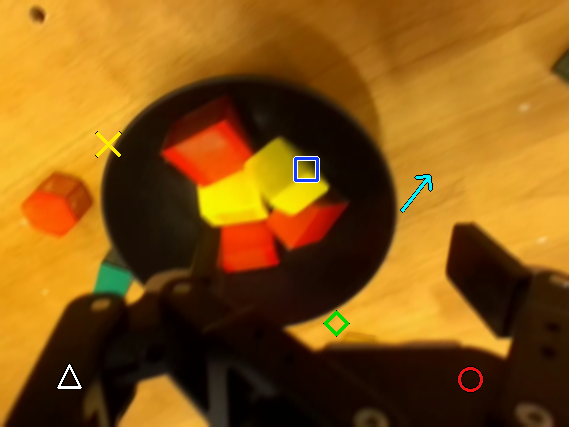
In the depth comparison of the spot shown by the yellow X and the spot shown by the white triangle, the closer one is the spot shown by the white triangle.
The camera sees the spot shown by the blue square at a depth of 25.6 cm.
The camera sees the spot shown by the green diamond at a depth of 37.6 cm.
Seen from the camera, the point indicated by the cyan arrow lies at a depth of 30.4 cm.
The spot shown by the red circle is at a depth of 8.6 cm.
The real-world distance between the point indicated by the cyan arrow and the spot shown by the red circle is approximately 23.4 cm.
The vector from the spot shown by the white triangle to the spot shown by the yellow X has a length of 24.8 cm.
